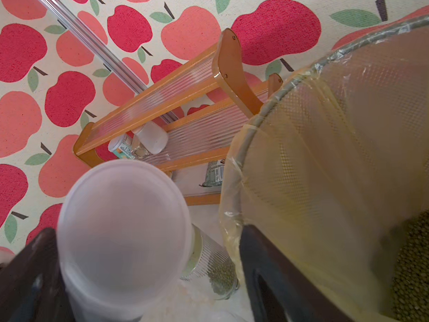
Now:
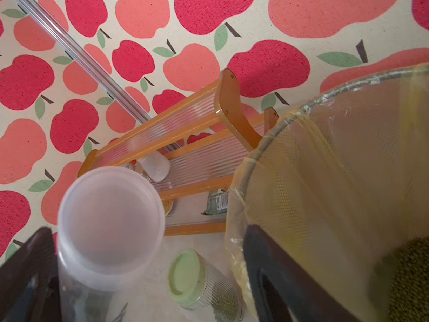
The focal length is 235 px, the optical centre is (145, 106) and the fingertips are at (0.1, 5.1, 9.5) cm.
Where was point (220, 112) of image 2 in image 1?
[219, 76]
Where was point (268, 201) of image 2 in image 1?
[269, 171]
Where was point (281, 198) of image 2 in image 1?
[284, 168]
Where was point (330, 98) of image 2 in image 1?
[346, 54]
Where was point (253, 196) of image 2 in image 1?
[252, 165]
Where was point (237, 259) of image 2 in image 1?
[231, 234]
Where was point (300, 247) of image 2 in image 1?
[302, 220]
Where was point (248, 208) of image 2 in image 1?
[246, 179]
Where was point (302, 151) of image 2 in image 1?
[309, 117]
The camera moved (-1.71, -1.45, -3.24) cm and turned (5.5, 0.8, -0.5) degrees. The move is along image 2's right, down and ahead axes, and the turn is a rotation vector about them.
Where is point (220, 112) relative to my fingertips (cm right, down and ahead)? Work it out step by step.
Match in image 1: (219, 76)
Lens distortion: small, but non-square pixels can throw off triangulation
Depth ≈ 33.8 cm
Right of the camera = (x - centre x) * depth / focal length = (220 - 145) * 33.8 / 235 = 10.8 cm
Down from the camera = (y - centre y) * depth / focal length = (112 - 106) * 33.8 / 235 = 0.9 cm
From the fingertips = (right, down, depth) - fingertips = (10.8, 0.9, 33.8) - (0.1, 5.1, 9.5) = (10.7, -4.2, 24.3) cm
Is that point where the fingertips would close? no
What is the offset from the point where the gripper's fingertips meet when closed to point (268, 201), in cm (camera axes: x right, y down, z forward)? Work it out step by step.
Match in image 1: (269, 171)
Lens distortion: small
Corrected for the turn = (269, 171) rotated by (-5.5, -0.8, 0.5) degrees = (268, 197)
Parallax in y = 197 - 201 = -4 px, too small to triangulate
Depth ≈ 26.5 cm
Right of the camera ≈ 13.9 cm
Down from the camera ≈ 10.0 cm
From the fingertips = (right, down, depth) - fingertips = (13.9, 10.0, 26.5) - (0.1, 5.1, 9.5) = (13.8, 4.9, 17.0) cm
Is that point where the fingertips would close? no
